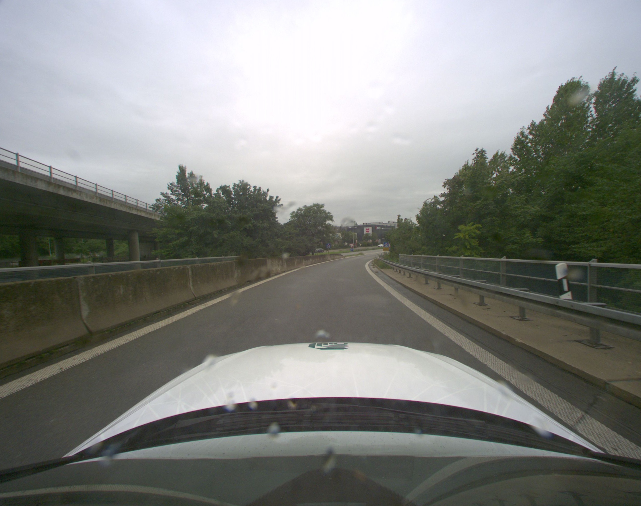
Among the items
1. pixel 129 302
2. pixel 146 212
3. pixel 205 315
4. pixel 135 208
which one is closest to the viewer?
pixel 129 302

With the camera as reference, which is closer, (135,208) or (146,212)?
(135,208)

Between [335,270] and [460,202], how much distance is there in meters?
9.42

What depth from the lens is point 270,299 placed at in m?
7.64

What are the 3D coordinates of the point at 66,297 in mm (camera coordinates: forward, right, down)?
(3811, -4108, 713)

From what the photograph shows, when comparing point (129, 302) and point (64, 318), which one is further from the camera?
point (129, 302)

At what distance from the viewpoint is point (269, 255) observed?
55.9ft

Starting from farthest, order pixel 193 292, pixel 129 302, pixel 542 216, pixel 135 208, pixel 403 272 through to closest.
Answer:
pixel 135 208 > pixel 542 216 > pixel 403 272 > pixel 193 292 > pixel 129 302

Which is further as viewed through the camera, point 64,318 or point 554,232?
point 554,232

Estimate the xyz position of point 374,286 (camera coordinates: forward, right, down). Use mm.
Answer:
(10237, 2102, 1492)

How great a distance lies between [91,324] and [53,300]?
27.6 inches

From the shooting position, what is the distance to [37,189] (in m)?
15.2

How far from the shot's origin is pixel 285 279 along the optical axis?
12.9 meters

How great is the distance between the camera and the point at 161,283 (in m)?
5.90

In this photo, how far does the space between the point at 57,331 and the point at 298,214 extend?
126 ft

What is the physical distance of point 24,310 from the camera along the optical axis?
326 cm

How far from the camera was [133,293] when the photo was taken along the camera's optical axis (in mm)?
5030

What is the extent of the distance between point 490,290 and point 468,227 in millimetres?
8875

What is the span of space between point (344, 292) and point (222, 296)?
4.23 meters

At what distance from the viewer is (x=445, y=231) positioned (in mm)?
14900

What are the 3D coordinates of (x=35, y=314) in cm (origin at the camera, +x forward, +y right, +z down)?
(335, -405, 88)

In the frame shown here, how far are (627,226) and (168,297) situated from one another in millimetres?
16580

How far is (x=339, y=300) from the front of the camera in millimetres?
7454
